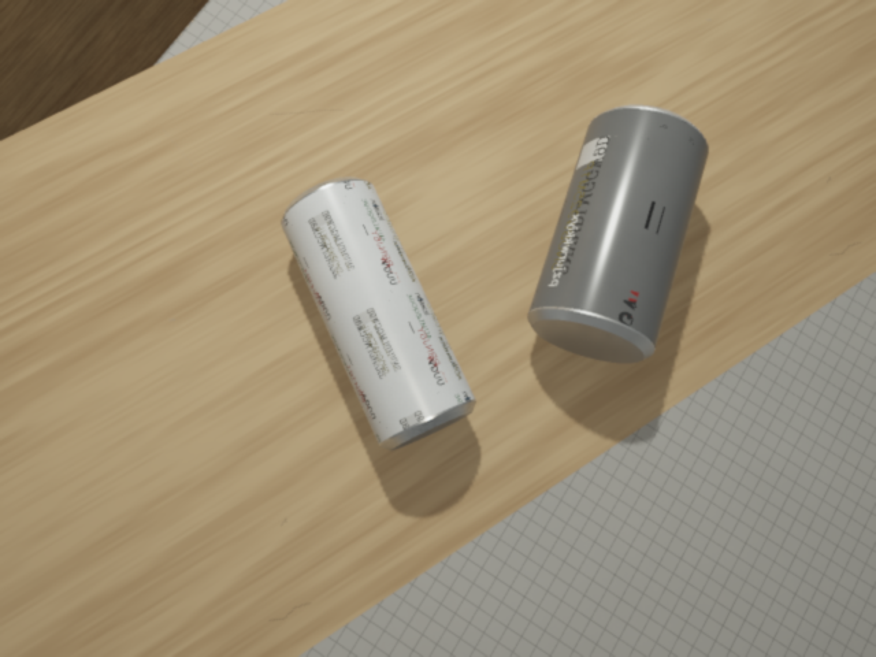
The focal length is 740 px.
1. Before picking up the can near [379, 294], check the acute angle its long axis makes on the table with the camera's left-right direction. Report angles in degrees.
65
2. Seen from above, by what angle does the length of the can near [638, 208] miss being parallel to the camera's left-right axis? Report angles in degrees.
71
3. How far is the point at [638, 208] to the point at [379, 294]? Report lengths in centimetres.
13.2
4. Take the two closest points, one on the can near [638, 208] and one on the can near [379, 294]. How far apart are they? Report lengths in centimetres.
4.3
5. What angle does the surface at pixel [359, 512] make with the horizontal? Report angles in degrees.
0
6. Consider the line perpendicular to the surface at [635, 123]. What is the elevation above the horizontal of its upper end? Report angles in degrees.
65
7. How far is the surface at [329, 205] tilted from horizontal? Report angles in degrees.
3
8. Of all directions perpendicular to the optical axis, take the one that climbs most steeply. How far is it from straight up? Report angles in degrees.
77
